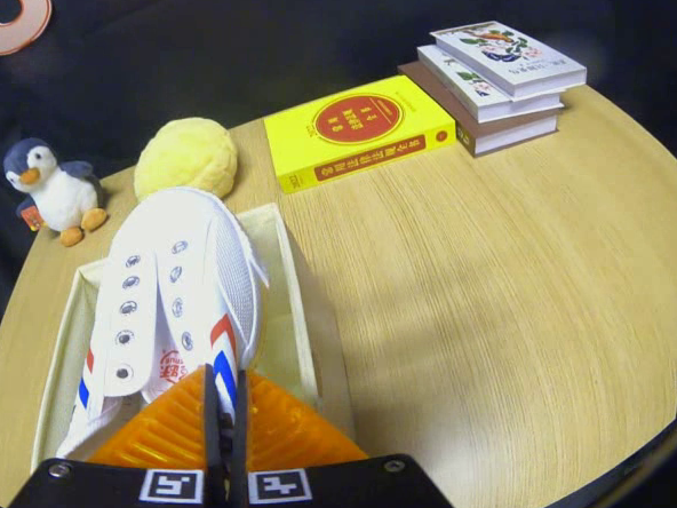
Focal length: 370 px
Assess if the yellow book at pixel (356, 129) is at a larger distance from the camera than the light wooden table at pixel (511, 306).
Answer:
yep
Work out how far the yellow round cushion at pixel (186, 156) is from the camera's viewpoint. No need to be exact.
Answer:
I'd estimate 46cm.
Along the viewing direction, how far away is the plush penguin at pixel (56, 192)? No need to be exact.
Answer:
Depth: 50cm.
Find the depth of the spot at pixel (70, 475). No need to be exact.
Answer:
5cm from the camera.
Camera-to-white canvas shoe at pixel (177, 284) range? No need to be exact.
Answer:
I'd estimate 15cm.
